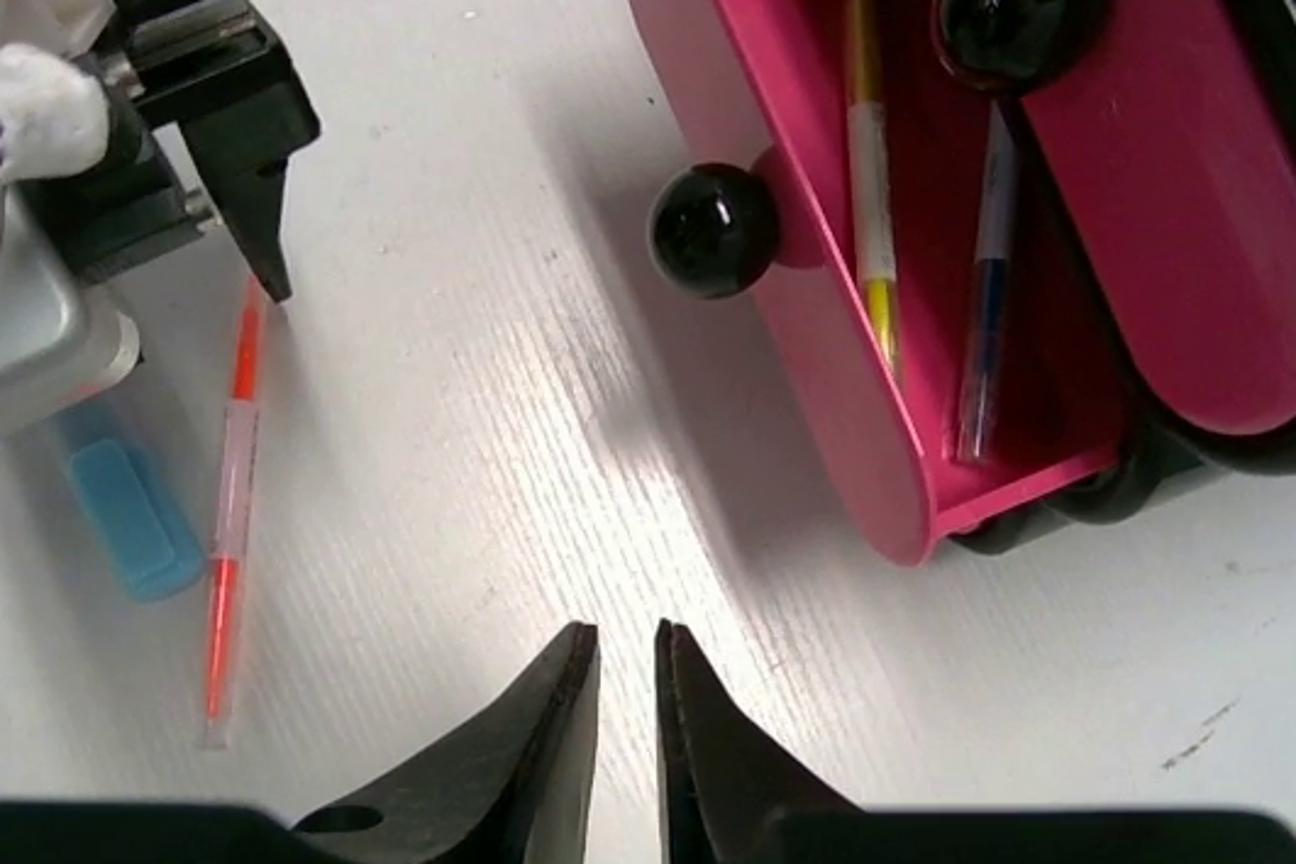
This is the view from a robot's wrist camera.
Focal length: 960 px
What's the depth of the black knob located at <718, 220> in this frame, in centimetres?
21 centimetres
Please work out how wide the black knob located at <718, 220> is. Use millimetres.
28 millimetres
